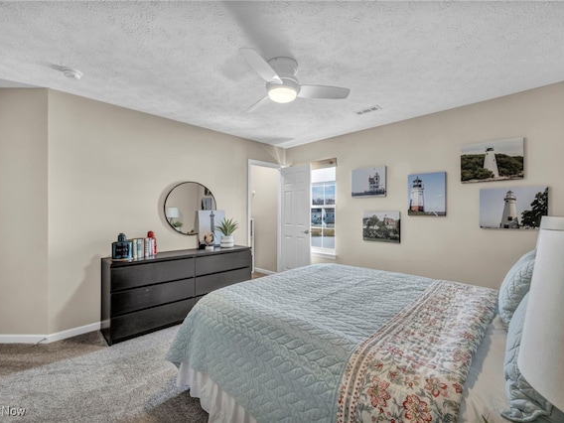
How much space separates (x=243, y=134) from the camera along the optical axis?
4.43m

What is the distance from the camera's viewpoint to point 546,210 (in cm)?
261

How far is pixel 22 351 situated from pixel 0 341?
0.40 metres

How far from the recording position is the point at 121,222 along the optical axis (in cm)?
335

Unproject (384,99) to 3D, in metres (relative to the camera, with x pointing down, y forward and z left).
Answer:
(-1.25, 3.01, -1.15)

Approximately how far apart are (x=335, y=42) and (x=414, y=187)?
7.32 feet

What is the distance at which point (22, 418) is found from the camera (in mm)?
1790

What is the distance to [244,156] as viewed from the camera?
15.3 feet

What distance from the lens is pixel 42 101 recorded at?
9.39ft

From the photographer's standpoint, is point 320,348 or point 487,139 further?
point 487,139

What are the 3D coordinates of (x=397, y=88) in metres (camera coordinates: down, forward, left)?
(-1.25, 2.75, -1.18)

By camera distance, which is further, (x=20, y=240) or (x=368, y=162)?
(x=368, y=162)

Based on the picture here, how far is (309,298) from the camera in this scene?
1.86 meters

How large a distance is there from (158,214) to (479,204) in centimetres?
390

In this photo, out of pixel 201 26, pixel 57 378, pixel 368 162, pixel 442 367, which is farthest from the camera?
pixel 368 162

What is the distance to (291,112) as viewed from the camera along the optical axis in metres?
3.46

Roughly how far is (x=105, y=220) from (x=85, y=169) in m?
0.61

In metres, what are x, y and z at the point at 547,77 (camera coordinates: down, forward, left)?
(-1.24, 2.48, -2.47)

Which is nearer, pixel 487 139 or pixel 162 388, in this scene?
pixel 162 388

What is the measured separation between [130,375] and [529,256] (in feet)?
9.88

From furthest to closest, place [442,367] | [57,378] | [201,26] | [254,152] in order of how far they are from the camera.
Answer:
1. [254,152]
2. [57,378]
3. [201,26]
4. [442,367]

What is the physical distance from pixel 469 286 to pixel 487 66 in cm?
187

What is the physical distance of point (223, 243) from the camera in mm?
4003
